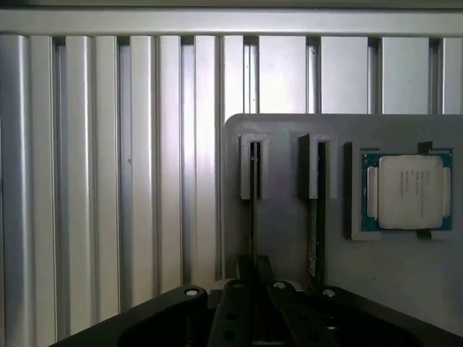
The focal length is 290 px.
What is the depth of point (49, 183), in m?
0.177
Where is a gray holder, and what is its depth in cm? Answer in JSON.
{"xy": [282, 238], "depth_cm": 17.3}
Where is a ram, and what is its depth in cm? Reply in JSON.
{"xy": [254, 210], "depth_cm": 16.0}
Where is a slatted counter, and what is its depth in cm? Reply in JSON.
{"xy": [108, 181], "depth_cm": 17.8}
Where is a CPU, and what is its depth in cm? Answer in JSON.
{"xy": [405, 191], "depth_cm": 16.0}
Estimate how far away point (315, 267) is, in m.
0.160
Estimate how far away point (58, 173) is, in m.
0.179
